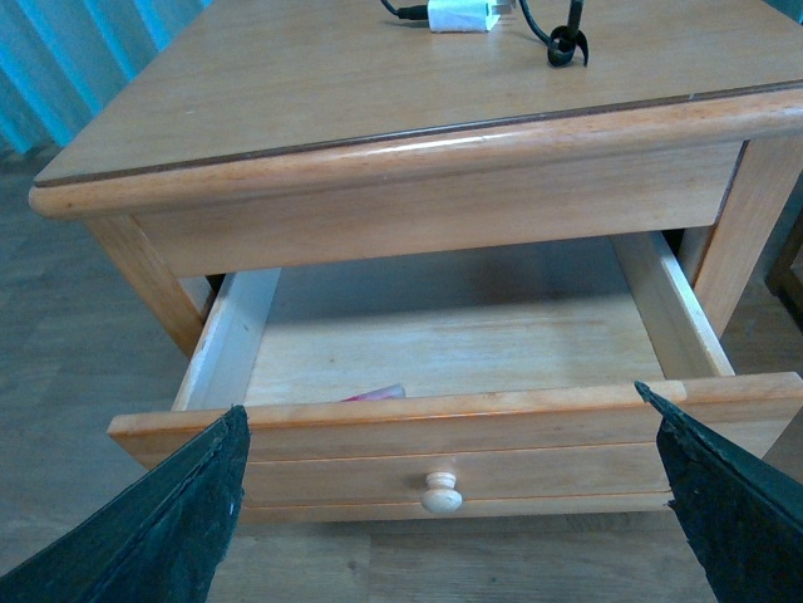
<question>Estimate the distance from the camera to the drawer at column 517, row 346.</question>
<answer>0.419 metres.</answer>
<question>please estimate depth for the round knob</question>
<answer>0.294 metres.</answer>
<question>For the round knob, is its width over 0.01 metres? Write 1 for yes and 0 for no.</question>
<answer>1</answer>
<question>Please estimate how far the drawer at column 517, row 346 lies from the round knob at column 442, row 499.</question>
<answer>0.166 metres.</answer>
